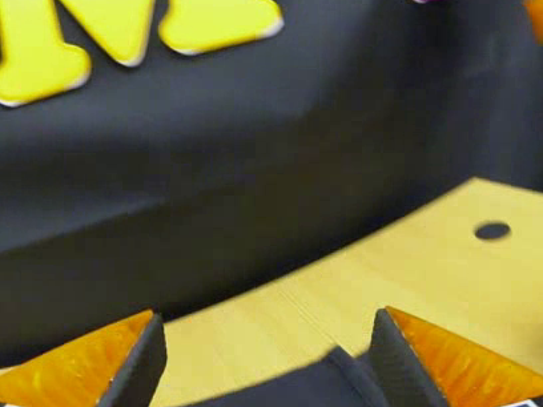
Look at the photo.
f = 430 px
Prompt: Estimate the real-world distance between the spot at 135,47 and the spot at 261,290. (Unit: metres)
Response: ~0.37 metres

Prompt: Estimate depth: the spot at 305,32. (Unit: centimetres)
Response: ~46 centimetres

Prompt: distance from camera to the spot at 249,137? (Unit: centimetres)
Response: ~47 centimetres

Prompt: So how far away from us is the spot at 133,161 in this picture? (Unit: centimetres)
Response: ~43 centimetres

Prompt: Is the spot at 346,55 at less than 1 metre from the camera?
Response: Yes

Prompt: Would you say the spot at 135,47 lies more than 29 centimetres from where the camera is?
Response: Yes

